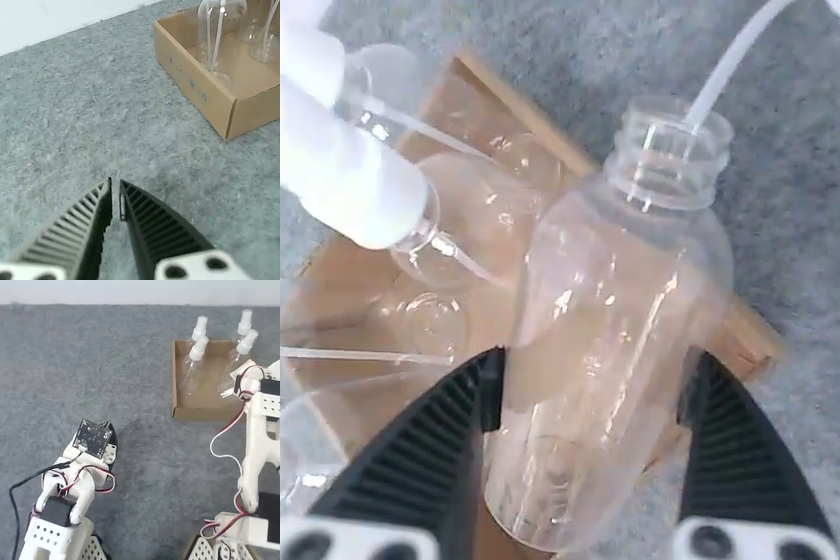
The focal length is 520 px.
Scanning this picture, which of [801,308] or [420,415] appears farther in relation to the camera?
[801,308]

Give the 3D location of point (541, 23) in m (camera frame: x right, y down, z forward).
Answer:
(-0.008, -0.122, 0.252)

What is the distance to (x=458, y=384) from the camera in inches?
4.59

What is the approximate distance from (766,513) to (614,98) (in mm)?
190

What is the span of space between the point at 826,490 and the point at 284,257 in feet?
1.218

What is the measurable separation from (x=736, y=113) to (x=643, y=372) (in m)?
0.129

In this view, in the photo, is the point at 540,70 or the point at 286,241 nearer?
the point at 540,70

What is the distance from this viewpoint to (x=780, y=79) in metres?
0.195

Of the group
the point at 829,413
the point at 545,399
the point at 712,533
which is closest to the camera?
the point at 712,533

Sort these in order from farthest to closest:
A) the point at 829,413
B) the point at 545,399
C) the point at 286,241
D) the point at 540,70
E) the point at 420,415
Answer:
the point at 286,241 → the point at 540,70 → the point at 829,413 → the point at 545,399 → the point at 420,415

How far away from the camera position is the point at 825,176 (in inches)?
7.32

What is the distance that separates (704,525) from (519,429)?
0.064 metres

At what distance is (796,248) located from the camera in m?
0.189

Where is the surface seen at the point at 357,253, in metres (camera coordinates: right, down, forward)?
(-0.093, -0.012, 0.247)

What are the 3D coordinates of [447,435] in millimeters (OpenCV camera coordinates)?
(-22, 30, 102)

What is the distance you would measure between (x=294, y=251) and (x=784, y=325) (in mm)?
337

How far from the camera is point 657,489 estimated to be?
0.212 metres

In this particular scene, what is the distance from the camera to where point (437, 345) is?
0.880 ft

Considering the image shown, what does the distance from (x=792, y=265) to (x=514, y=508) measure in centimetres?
12.7

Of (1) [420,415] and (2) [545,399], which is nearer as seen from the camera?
(1) [420,415]

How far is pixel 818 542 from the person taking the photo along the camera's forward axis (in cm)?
7.5

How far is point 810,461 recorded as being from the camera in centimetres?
18.5

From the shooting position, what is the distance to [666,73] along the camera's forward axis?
0.220 metres
